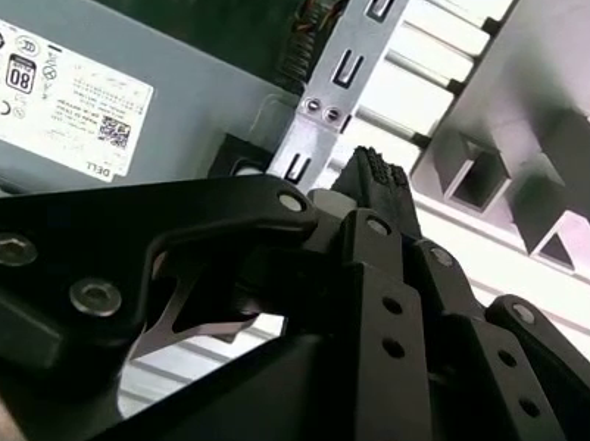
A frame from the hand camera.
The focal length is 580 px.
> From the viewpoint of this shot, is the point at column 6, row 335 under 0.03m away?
no
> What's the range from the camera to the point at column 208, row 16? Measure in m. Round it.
0.22m
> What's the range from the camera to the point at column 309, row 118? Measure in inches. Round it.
7in
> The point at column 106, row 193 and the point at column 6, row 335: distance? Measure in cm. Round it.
3cm
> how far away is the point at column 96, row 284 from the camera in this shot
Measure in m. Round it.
0.08m
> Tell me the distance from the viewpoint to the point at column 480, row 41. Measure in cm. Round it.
33cm
